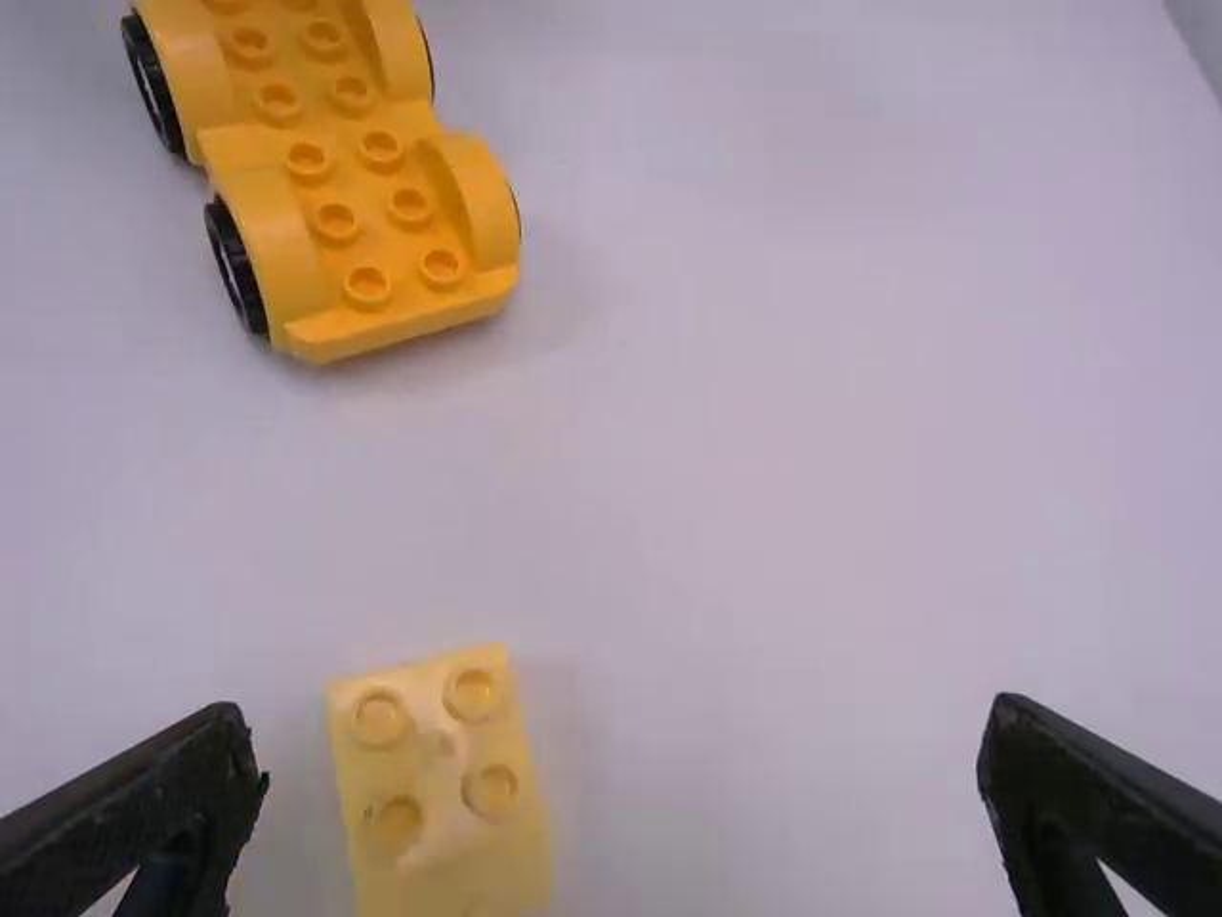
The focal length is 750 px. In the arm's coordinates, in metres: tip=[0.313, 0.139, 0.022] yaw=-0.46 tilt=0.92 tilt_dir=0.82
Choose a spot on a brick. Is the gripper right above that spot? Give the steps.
Brick: at (449, 856)
Spot straight below the gripper: (537, 757)
Offset right in the image ≈ -0.014 m
Offset up in the image ≈ -0.015 m
Image right, in the arm's axes = (cos(yaw), sin(yaw)) = (cos(-0.46), sin(-0.46)) = (0.896, -0.444)
Image up, in the arm's axes = (-sin(yaw), cos(yaw)) = (0.444, 0.896)
Move = offset right * image right + offset up * image up = -0.014 * (0.896, -0.444) + (-0.015) * (0.444, 0.896) = (-0.019, -0.007) m
New position = tip + move = (0.313, 0.139) + (-0.019, -0.007) = (0.294, 0.132) m
Distance to move = sqrt((-0.019)^2 + (-0.007)^2) = 0.02025 m
Lined up (within 0.02 m)? 0.02025 >= 0.02, so no
